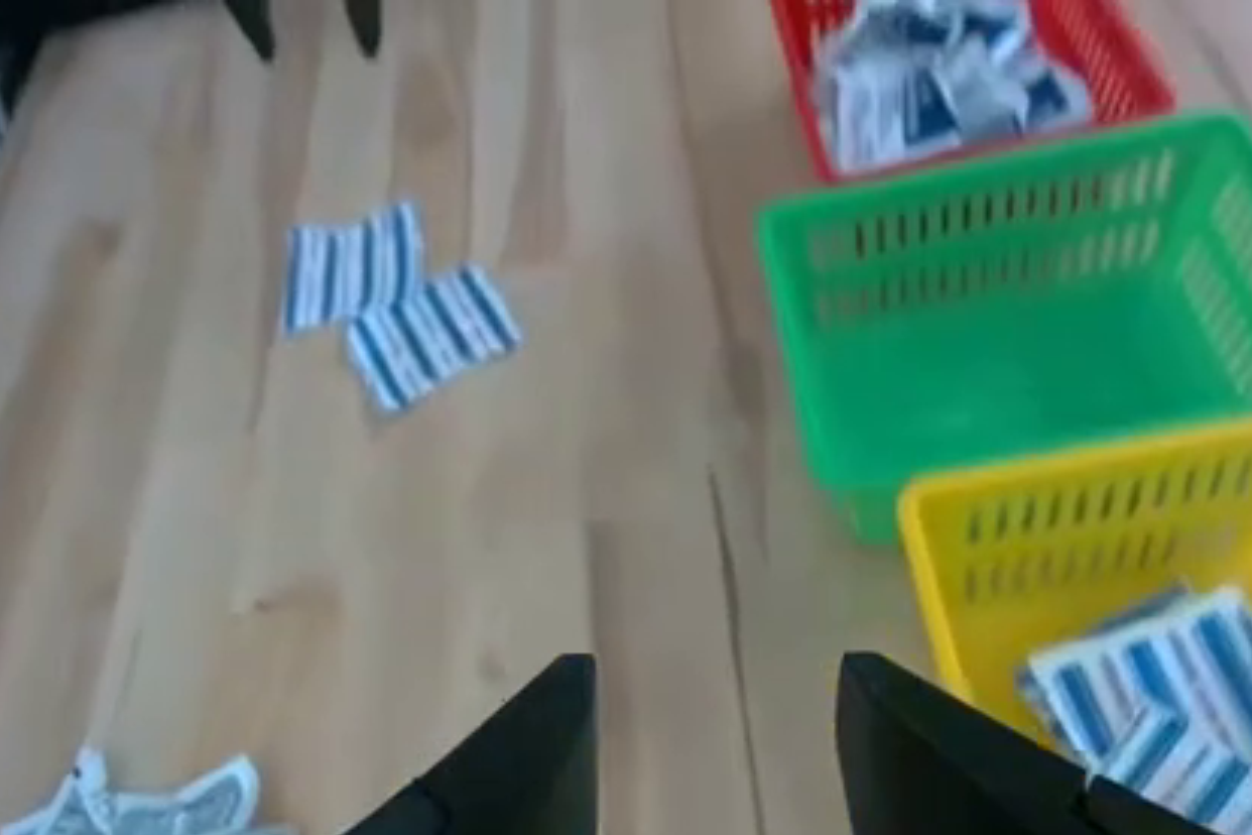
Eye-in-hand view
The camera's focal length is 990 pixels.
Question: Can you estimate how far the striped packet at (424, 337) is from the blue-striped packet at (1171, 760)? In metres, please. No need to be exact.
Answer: 0.30m.

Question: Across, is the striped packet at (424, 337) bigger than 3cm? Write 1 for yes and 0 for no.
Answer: 1

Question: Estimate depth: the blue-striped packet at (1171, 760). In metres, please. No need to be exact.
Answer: 0.24m.

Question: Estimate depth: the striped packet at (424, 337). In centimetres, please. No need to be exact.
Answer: 40cm.

